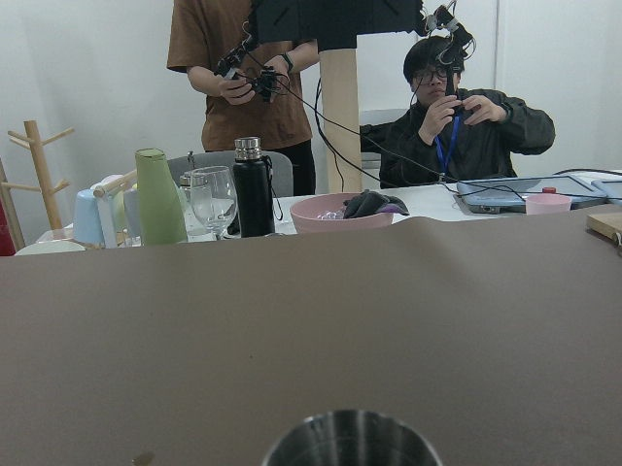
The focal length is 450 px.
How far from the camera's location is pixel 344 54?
117.7 centimetres

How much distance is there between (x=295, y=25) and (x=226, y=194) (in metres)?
0.632

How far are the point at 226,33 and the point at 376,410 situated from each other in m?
1.503

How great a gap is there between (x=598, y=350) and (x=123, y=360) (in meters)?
0.385

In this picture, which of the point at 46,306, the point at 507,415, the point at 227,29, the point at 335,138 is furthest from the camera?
the point at 227,29

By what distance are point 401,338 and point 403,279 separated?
0.121m

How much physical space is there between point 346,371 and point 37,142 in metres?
0.969

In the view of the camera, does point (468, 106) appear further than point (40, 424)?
Yes

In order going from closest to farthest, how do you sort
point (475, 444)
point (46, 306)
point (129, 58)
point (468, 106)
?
point (475, 444), point (46, 306), point (468, 106), point (129, 58)

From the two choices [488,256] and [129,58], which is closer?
[488,256]

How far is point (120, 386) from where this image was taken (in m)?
0.353

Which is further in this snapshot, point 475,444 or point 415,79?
point 415,79

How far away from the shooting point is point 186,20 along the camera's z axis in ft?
4.972

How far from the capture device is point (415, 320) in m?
0.414

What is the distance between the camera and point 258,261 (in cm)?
58.5

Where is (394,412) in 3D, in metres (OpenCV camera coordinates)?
(0.055, 0.119, 0.303)

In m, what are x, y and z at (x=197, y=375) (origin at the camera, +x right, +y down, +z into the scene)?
(-0.091, 0.111, 0.360)

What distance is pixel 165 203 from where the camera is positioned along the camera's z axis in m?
0.722

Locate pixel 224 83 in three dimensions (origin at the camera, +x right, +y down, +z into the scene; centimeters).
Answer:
(-27.5, -47.6, 141.8)

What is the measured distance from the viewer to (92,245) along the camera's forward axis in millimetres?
823

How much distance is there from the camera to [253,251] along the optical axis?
0.622m

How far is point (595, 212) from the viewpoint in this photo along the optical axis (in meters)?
0.657

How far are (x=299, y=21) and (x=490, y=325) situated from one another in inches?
39.14
